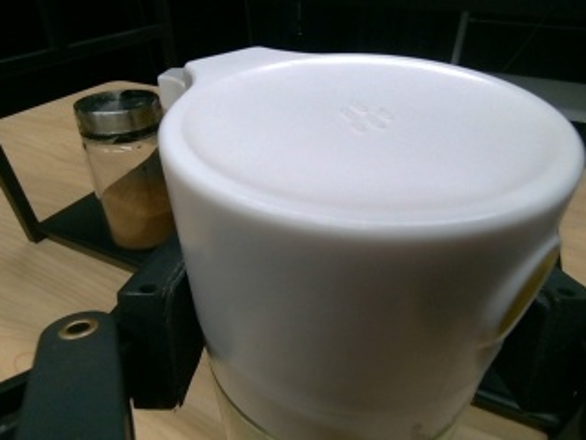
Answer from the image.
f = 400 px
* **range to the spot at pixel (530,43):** 165.5cm
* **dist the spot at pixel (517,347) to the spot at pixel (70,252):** 31.4cm
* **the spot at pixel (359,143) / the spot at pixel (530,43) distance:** 202.6cm
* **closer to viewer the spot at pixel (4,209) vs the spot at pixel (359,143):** The spot at pixel (359,143)
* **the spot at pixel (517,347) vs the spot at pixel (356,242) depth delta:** 3.2cm
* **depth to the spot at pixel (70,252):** 30.6cm
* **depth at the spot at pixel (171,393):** 7.2cm
